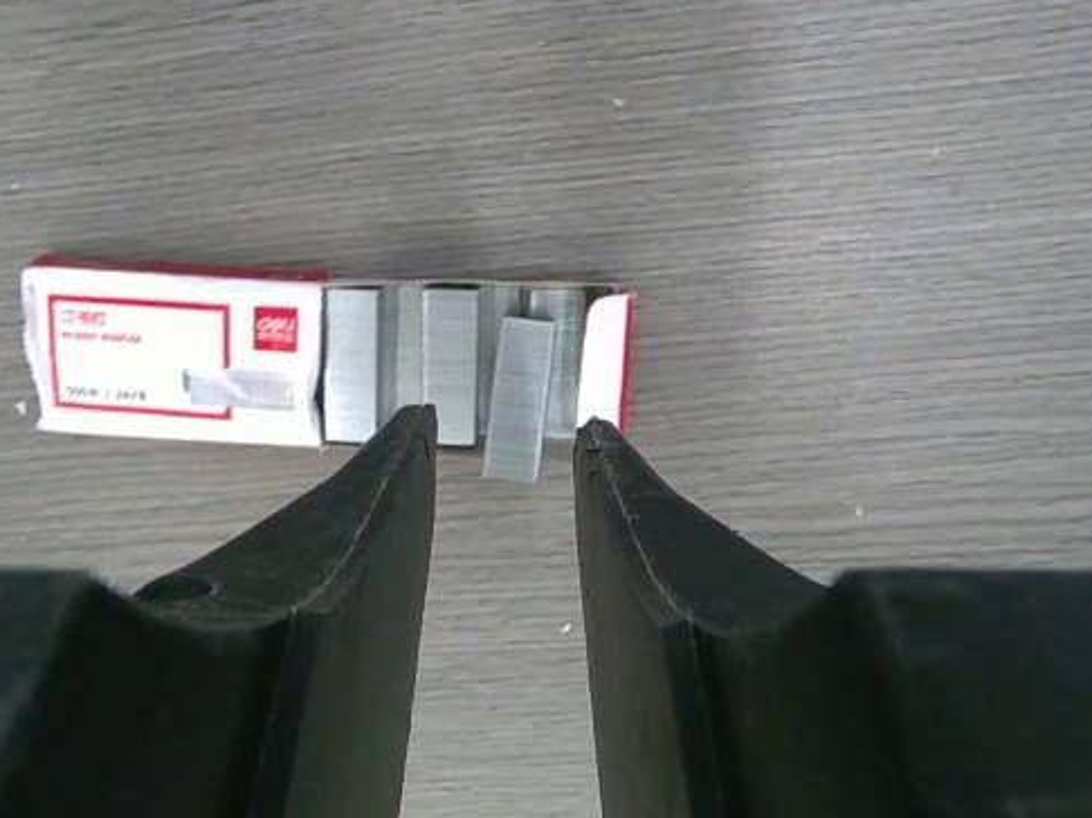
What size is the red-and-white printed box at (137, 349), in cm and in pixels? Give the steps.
Physical size ~ 6.7 cm
Edge pixels: (26, 343), (320, 359)
Size in the image = sqrt((320 - 26)**2 + (359 - 343)**2) = 294 px
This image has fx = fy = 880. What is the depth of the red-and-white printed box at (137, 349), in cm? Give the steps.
Distance from the camera = focal length * physical size / size in the image = 880 * 6.7 / 294 = 20.1 cm
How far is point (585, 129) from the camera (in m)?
0.193
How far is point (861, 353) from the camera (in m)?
0.200
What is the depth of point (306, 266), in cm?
20.2
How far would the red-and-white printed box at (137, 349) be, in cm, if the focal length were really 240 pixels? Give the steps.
Distance from the camera = focal length * physical size / size in the image = 240 * 6.7 / 294 = 5.5 cm
